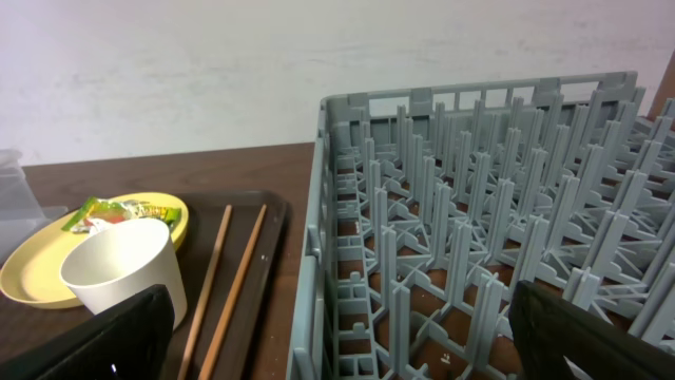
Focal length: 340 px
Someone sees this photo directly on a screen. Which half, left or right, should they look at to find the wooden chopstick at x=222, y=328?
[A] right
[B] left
[B] left
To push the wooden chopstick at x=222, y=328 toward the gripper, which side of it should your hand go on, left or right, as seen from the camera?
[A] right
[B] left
[B] left
